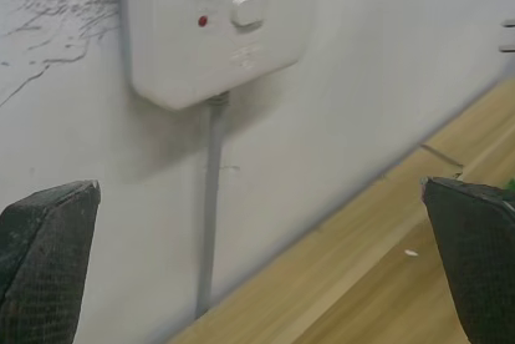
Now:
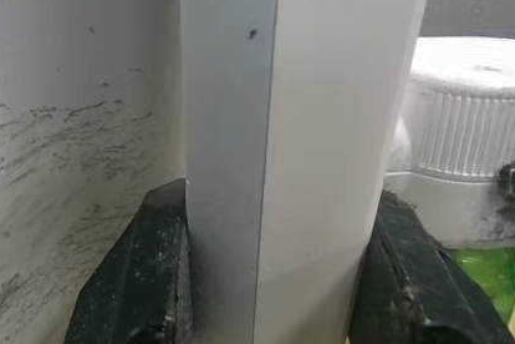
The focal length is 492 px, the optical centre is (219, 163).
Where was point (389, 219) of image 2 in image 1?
on the gripper
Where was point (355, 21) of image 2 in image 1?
out of view
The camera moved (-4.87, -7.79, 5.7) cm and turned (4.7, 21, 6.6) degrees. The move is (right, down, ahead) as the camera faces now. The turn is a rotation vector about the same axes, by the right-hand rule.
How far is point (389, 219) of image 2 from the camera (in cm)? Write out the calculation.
Match in image 1: it moves with the camera, so can't triangulate
Depth ≈ 7.3 cm
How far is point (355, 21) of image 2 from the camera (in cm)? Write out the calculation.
Match in image 1: out of view, so can't triangulate
Depth ≈ 5.7 cm
